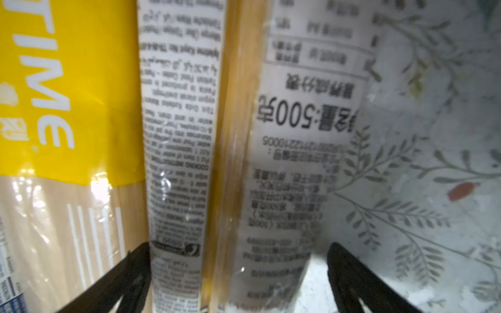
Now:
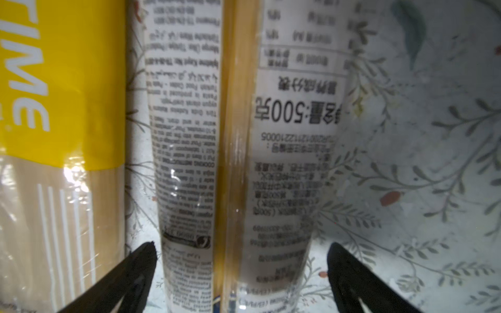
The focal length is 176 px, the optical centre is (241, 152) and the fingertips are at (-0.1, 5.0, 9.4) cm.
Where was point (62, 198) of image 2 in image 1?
[91, 217]
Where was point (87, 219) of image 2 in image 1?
[118, 237]
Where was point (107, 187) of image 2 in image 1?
[136, 202]
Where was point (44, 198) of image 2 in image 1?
[74, 218]
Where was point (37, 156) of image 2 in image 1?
[65, 175]
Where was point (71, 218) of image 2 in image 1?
[102, 237]
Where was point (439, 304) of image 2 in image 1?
out of view
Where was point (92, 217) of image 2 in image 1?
[123, 235]
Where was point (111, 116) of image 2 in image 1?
[135, 125]
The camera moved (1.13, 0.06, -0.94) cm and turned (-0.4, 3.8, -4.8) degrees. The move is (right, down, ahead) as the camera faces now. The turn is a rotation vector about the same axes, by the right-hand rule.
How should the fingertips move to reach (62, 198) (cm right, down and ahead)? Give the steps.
Same point in image 1: (91, 217)
Lens distortion: small
Without the rotation = (91, 217) rotated by (0.4, -3.8, 4.8) degrees = (65, 206)
Parallax in y = 206 - 198 = 8 px, too small to triangulate
Estimated depth ≈ 8.7 cm
Right of the camera ≈ -8.9 cm
Down from the camera ≈ 2.1 cm
From the fingertips = (right, down, depth) - fingertips = (-8.9, 2.1, 8.7) - (-0.1, 5.0, 9.4) = (-8.8, -2.9, -0.7) cm
Between the fingers? no
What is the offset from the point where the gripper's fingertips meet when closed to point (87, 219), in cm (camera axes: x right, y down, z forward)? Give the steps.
Same point in image 1: (118, 237)
Lens distortion: small
Without the rotation = (118, 237) rotated by (0.4, -3.8, 4.8) degrees = (93, 228)
Parallax in y = 228 - 219 = 9 px, too small to triangulate
Estimated depth ≈ 9.2 cm
Right of the camera ≈ -8.1 cm
Down from the camera ≈ 3.3 cm
From the fingertips = (right, down, depth) - fingertips = (-8.1, 3.3, 9.2) - (-0.1, 5.0, 9.4) = (-8.0, -1.7, -0.2) cm
Between the fingers? no
